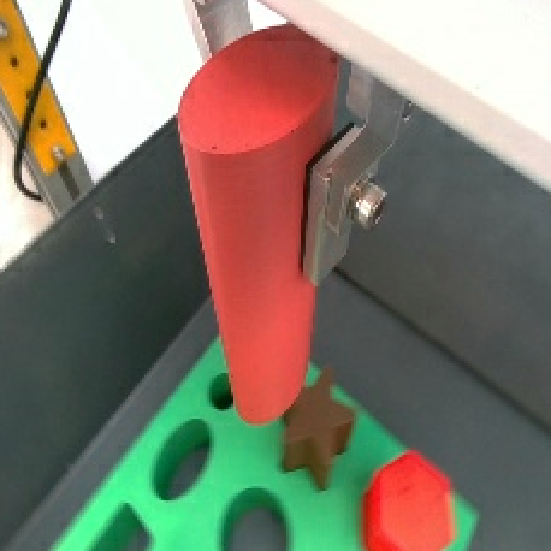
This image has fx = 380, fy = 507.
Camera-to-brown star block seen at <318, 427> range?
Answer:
25.6 centimetres
